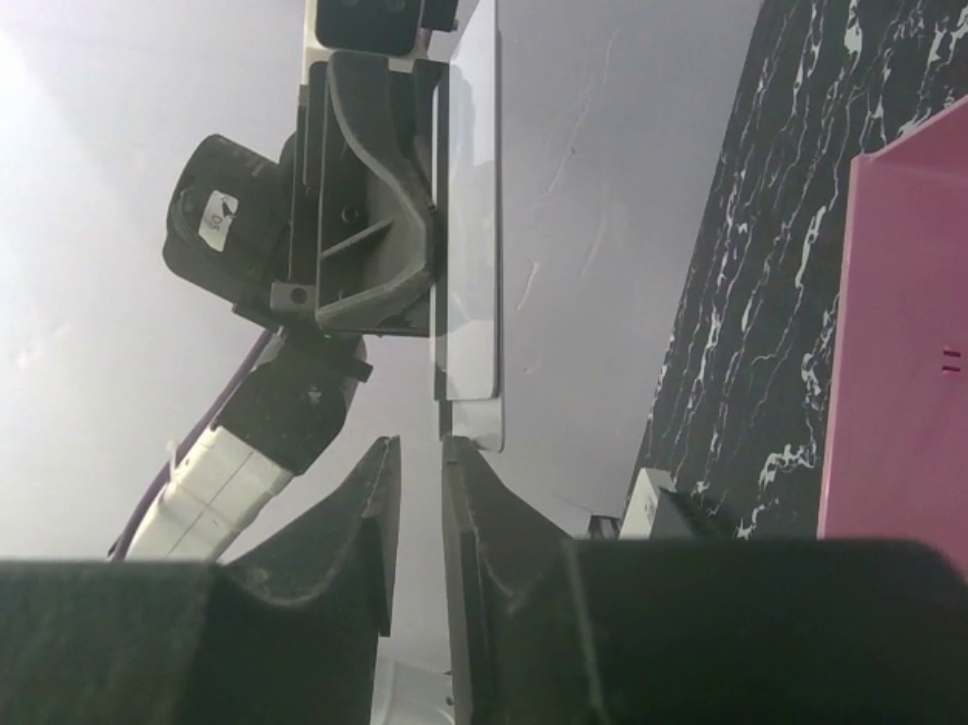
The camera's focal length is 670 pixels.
From the end effector fingertips to the pink holder located at [953, 471] it is 212 mm.
